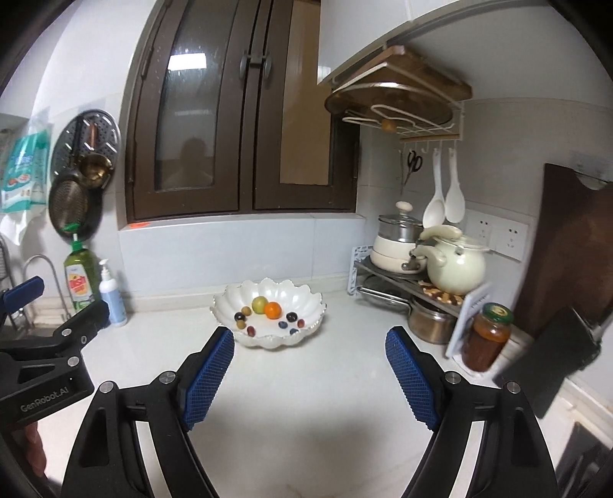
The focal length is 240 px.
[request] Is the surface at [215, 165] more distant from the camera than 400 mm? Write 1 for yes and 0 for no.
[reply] 1
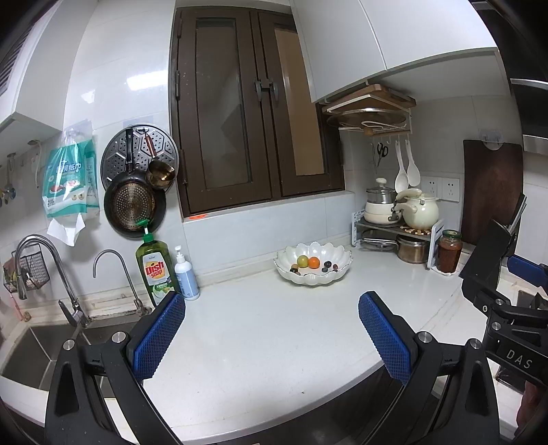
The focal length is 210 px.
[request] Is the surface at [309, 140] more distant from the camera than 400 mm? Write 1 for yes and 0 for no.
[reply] 1
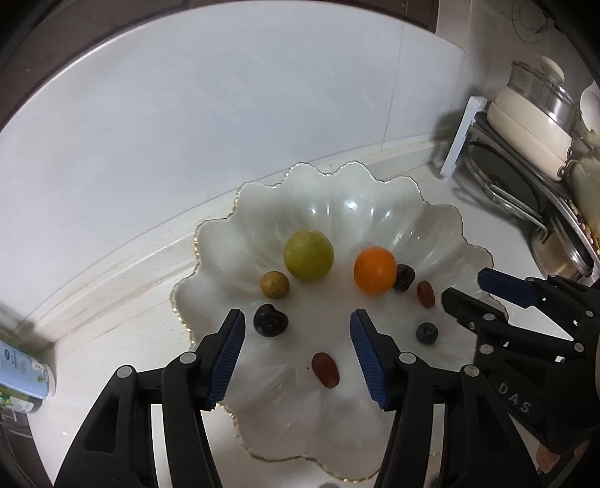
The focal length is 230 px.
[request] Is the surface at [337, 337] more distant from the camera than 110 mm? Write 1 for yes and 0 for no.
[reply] 1
